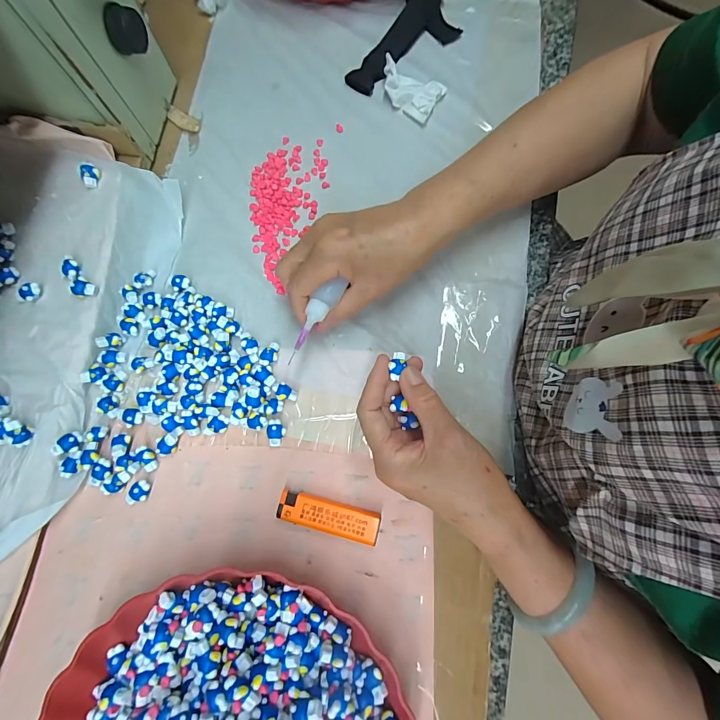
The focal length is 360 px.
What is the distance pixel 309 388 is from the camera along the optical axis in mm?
307

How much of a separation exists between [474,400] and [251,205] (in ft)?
0.920

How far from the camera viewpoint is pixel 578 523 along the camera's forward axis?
0.208 meters

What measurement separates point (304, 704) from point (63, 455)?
0.851 ft

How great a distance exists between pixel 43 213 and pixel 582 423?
0.470 meters

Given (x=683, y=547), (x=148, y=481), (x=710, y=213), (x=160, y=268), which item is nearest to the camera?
(x=683, y=547)

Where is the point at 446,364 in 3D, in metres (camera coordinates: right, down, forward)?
(0.076, 0.004, 0.312)

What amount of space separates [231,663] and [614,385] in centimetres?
28.9

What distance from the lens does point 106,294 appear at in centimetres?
32.0

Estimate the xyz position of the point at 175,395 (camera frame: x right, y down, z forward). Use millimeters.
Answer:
(-160, 31, 308)

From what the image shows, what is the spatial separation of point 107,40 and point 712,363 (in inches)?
17.74

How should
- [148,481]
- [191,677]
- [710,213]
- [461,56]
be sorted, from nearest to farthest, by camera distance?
[710,213] < [191,677] < [148,481] < [461,56]

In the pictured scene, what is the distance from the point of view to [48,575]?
284 mm

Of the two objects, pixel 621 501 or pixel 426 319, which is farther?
pixel 426 319

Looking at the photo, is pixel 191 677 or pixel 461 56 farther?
pixel 461 56

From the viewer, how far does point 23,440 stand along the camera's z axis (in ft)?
0.927

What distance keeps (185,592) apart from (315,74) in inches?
19.55

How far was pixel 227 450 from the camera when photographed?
303 millimetres

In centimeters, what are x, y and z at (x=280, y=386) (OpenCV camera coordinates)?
(-6.7, 2.2, 30.0)

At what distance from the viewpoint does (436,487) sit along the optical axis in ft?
0.727

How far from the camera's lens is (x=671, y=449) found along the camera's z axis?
0.157 meters

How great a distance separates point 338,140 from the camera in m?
0.363

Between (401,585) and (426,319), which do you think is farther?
(426,319)
